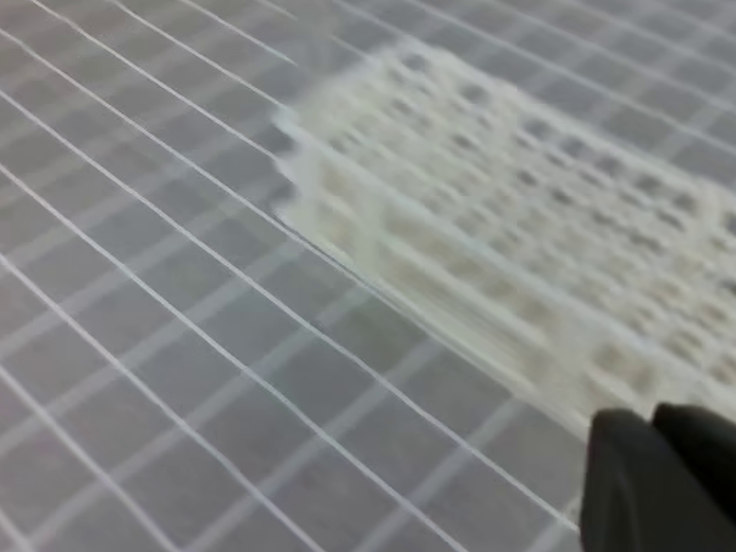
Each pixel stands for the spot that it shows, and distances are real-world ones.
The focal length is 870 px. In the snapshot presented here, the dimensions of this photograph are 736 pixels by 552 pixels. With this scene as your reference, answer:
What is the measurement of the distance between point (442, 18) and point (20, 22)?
0.960 feet

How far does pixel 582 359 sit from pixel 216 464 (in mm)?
154

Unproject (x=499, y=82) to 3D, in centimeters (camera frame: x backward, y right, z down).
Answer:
(-55.6, 8.1, -12.0)

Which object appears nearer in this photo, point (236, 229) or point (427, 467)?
point (427, 467)

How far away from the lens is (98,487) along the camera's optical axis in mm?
351

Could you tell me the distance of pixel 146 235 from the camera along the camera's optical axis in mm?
456

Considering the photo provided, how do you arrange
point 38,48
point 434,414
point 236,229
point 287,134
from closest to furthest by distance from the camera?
point 434,414 → point 236,229 → point 287,134 → point 38,48

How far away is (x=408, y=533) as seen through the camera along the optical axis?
0.342m

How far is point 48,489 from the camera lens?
35.0 centimetres

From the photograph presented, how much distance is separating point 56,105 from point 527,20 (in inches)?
12.77

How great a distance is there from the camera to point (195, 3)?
24.55 inches

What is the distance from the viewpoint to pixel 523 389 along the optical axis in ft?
1.267

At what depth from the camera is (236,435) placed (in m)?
0.371

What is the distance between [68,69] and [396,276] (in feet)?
0.940

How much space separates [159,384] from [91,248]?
0.324ft

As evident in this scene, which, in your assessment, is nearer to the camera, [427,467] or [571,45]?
[427,467]

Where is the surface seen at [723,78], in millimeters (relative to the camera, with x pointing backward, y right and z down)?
(-578, 225, -125)

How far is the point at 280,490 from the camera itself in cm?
35.3

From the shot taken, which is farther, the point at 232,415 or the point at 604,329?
the point at 232,415

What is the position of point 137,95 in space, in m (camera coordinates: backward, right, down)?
(-0.544, -0.144, -0.113)

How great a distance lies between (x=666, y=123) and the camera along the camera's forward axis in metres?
0.543

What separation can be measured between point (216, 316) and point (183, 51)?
0.239m

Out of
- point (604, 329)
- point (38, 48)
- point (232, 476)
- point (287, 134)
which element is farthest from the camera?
point (38, 48)
